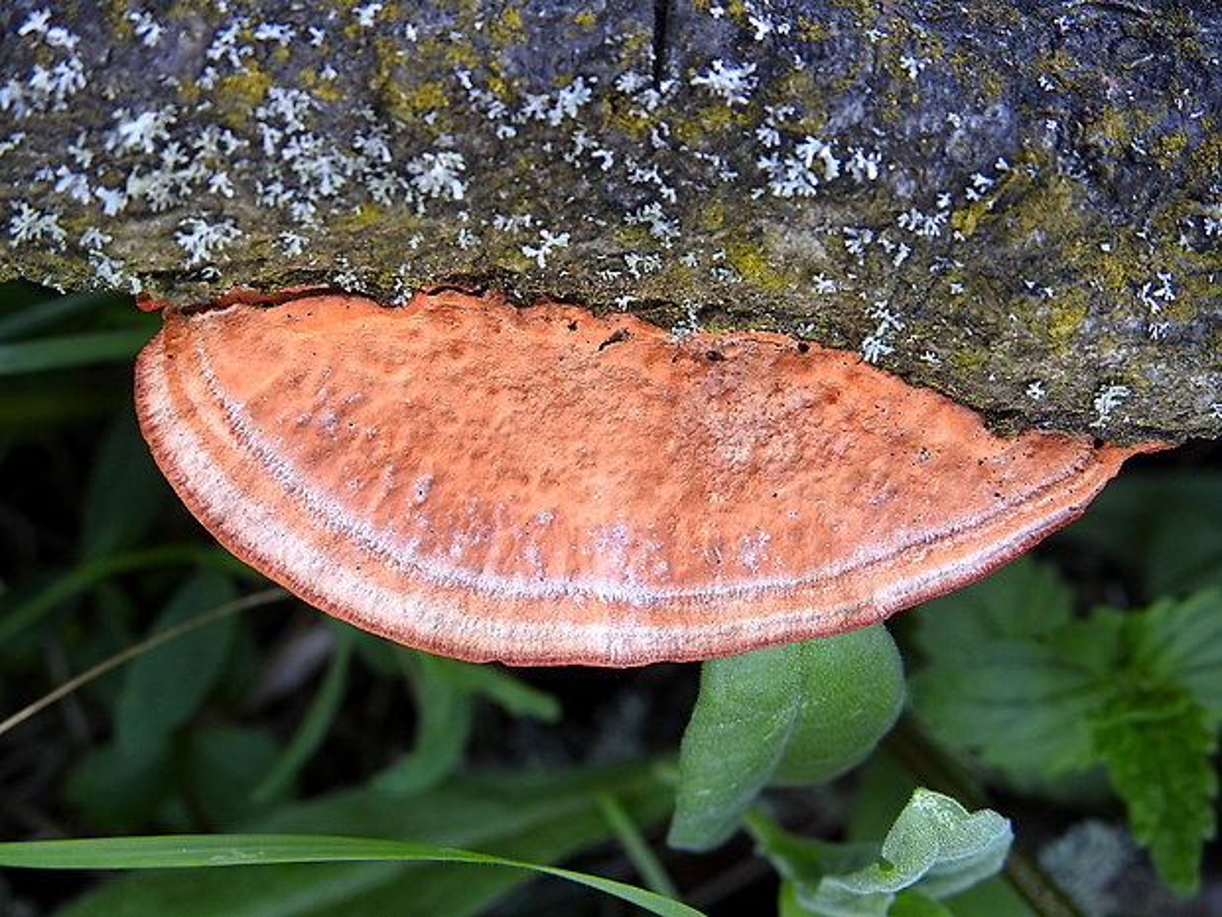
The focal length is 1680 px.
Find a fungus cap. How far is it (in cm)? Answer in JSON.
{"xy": [586, 478], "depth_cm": 11.5}
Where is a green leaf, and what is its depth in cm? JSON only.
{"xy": [781, 724], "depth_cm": 12.9}
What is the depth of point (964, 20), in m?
0.110
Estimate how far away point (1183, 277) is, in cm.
10.9
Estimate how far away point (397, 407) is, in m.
0.115
